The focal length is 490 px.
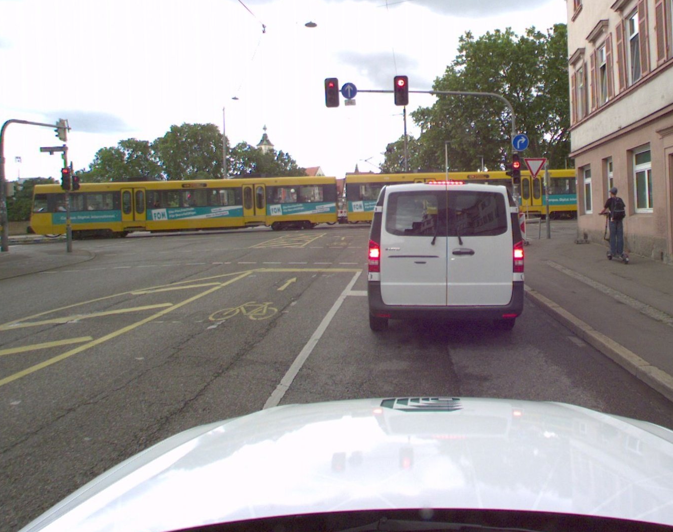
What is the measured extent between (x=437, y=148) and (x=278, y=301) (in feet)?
140

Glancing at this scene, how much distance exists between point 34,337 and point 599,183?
15282 millimetres

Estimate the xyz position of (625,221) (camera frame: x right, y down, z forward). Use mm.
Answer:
(7039, -1039, 10868)

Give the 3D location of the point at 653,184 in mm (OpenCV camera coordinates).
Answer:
(7935, -1982, 10975)

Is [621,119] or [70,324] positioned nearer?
[70,324]

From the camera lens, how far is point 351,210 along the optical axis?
1264 inches

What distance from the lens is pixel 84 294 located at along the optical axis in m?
10.3

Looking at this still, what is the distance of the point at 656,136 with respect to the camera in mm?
10563

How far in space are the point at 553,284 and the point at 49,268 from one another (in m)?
14.5

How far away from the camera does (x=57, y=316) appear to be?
8.13 metres

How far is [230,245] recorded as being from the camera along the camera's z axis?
21.3m

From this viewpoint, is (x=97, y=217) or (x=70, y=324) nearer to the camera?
(x=70, y=324)

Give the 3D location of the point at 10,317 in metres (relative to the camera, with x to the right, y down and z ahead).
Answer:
(-4.83, 0.69, 8.43)

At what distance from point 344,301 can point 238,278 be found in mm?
3725

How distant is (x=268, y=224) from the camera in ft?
107

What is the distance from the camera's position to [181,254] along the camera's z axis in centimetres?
1805

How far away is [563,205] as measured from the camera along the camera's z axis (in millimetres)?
30889

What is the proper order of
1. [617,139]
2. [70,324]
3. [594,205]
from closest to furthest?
[70,324] → [617,139] → [594,205]

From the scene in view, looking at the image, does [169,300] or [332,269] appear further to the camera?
[332,269]

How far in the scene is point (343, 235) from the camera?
991 inches

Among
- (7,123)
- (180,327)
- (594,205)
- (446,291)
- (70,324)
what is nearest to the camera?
(446,291)

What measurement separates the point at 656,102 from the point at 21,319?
43.5 feet

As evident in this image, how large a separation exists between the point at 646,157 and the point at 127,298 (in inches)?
497
